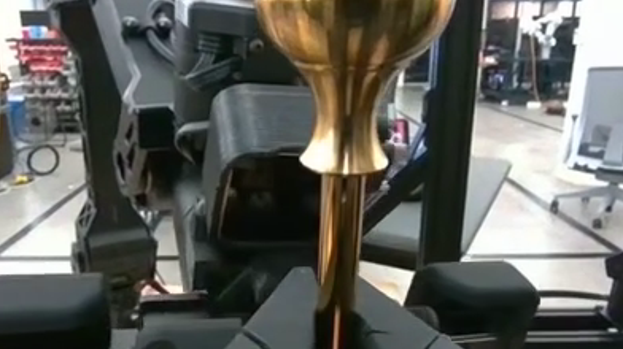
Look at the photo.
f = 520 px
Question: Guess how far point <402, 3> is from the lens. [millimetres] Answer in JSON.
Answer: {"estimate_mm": 75}

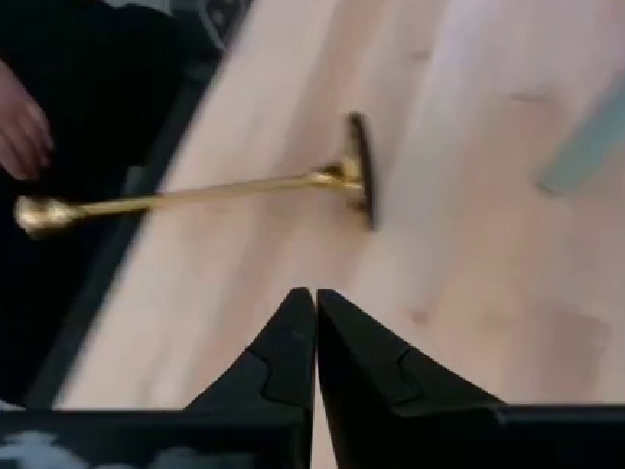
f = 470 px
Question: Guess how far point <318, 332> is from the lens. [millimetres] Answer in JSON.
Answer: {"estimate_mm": 92}

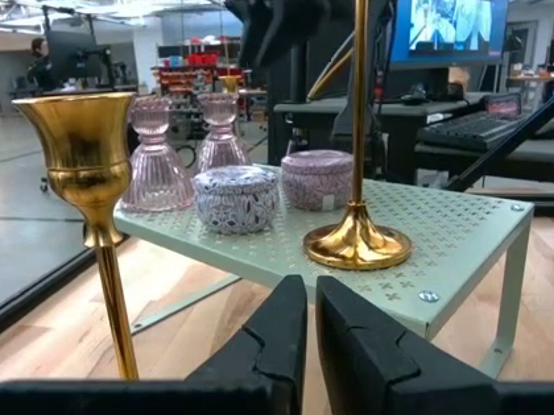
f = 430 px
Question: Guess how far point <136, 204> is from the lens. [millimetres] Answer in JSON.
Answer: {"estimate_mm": 380}

